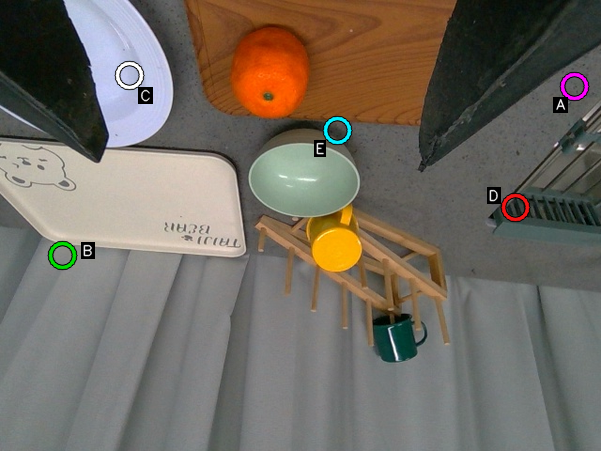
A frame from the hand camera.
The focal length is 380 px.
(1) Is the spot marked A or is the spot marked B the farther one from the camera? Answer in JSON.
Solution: {"estimate": "spot marked B"}
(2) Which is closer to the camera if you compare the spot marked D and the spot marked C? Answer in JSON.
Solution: {"estimate": "spot marked C"}
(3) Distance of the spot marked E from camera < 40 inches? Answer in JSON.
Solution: {"estimate": true}
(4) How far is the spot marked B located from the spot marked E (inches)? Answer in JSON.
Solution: {"estimate_in": 22.9}
